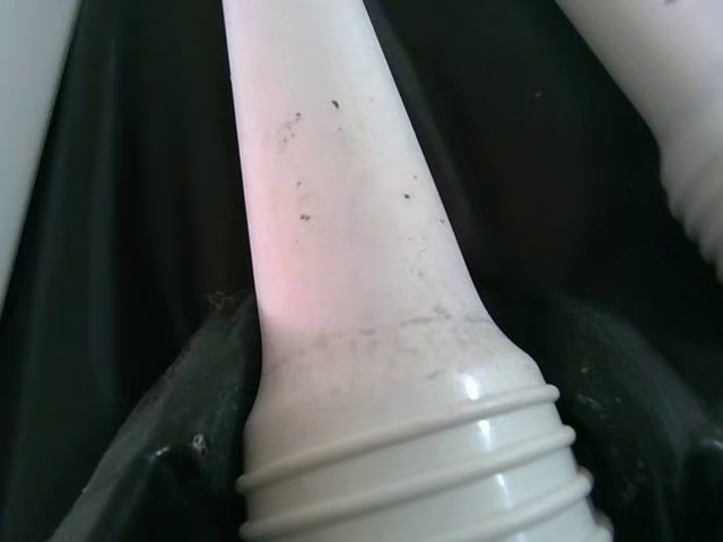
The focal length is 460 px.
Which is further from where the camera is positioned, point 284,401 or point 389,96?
point 389,96

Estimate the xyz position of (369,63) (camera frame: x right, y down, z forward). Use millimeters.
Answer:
(2, -44, 99)

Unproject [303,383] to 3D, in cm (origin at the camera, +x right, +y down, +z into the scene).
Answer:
(-0.8, 1.7, 6.6)

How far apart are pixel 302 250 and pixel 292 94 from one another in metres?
0.035

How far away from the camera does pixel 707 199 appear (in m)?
0.071

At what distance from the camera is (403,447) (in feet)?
0.187

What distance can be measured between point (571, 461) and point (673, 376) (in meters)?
0.018

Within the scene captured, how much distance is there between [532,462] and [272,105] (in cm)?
7.7

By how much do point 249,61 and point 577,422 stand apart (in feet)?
0.313

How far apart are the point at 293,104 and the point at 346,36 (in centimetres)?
2.4

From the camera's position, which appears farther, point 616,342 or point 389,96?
point 389,96

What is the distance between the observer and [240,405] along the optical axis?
0.068 meters

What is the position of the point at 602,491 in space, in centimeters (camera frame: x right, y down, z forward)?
(3.5, 3.3, 6.5)

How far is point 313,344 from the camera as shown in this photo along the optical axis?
0.224 feet

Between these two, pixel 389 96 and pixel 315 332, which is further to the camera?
pixel 389 96

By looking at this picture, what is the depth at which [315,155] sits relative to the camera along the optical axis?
0.274 feet

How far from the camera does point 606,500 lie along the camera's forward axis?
65mm

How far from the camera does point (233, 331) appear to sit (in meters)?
0.073

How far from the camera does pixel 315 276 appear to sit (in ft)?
0.242

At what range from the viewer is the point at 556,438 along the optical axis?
6.3cm
